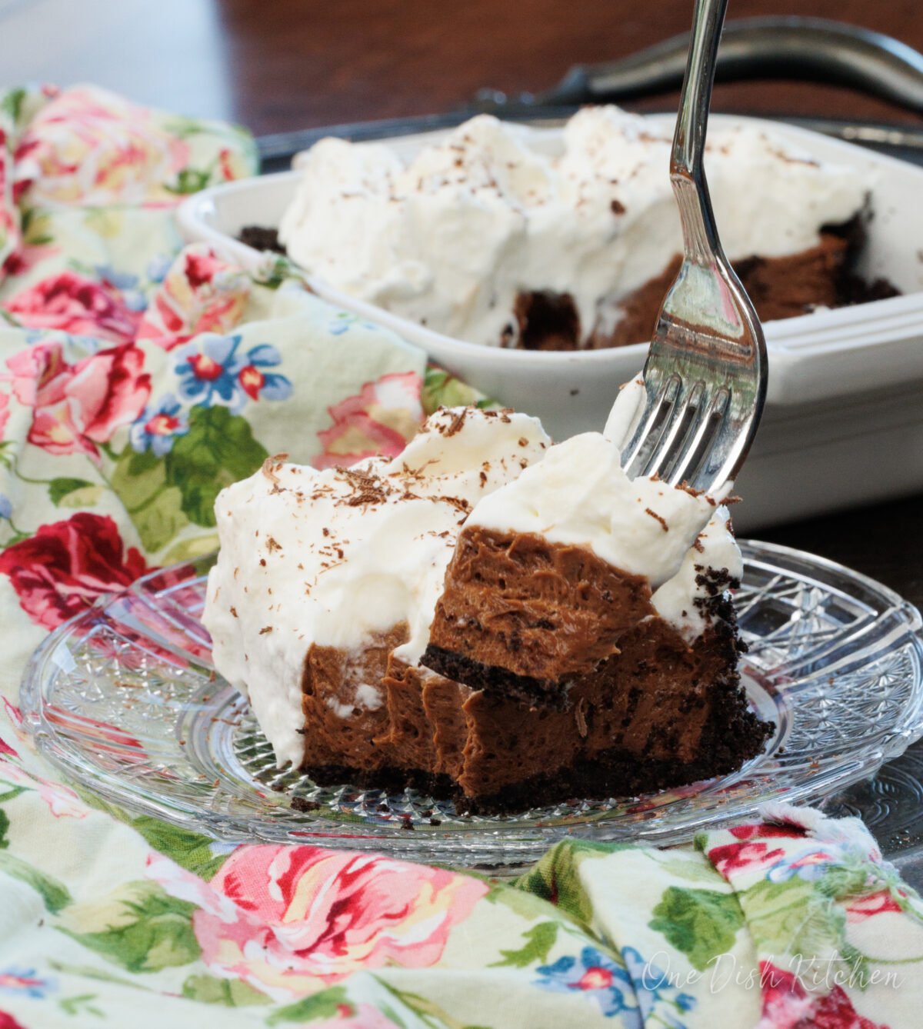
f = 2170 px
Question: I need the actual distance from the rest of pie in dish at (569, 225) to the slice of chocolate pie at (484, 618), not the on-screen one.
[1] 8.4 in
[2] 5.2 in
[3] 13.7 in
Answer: [1]

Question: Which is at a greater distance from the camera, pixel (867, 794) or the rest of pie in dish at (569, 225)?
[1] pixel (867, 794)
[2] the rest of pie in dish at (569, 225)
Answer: [2]

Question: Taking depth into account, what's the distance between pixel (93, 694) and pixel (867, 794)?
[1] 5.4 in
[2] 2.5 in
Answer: [1]

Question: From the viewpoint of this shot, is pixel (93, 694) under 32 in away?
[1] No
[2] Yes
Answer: [2]

